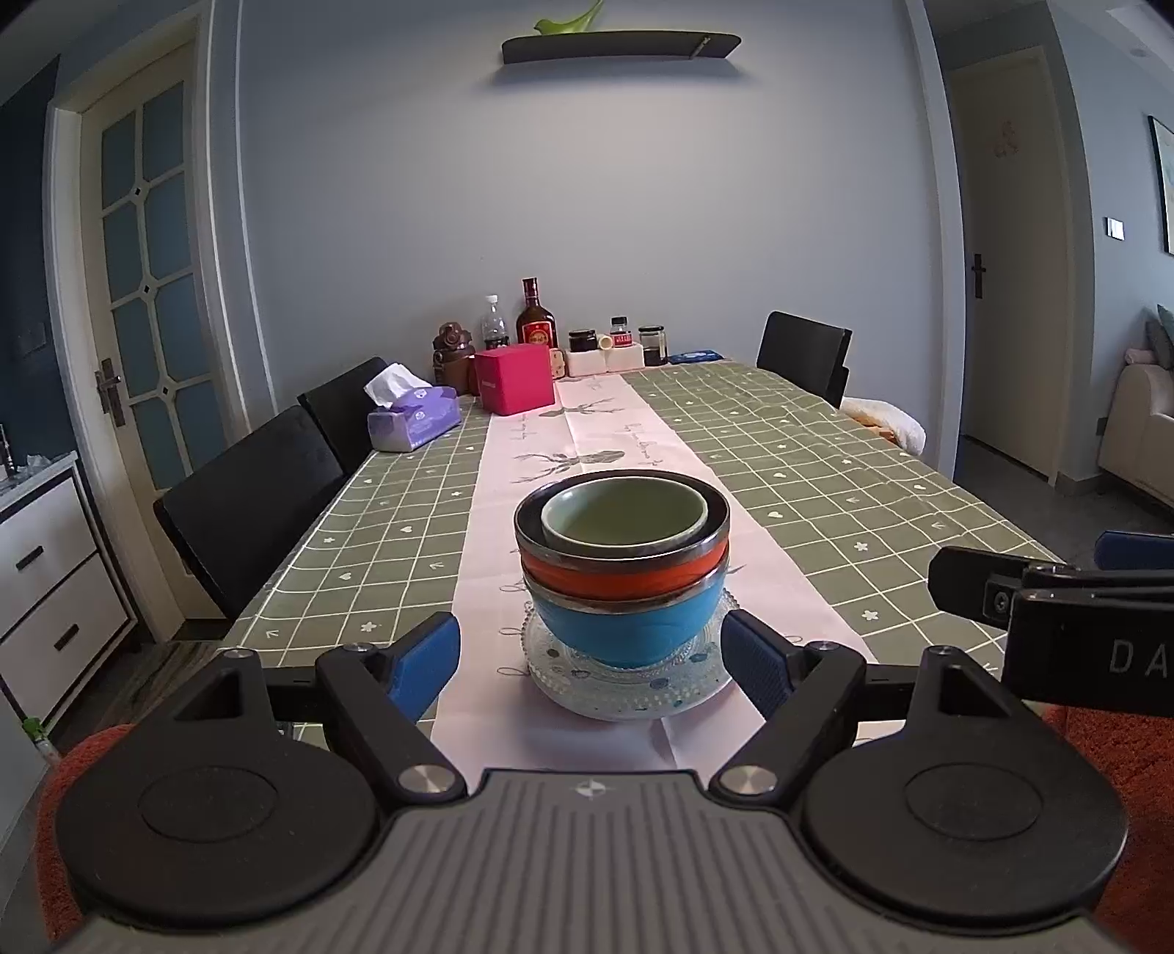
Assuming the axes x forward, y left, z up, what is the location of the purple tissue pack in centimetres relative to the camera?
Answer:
(92.0, 29.0, 13.0)
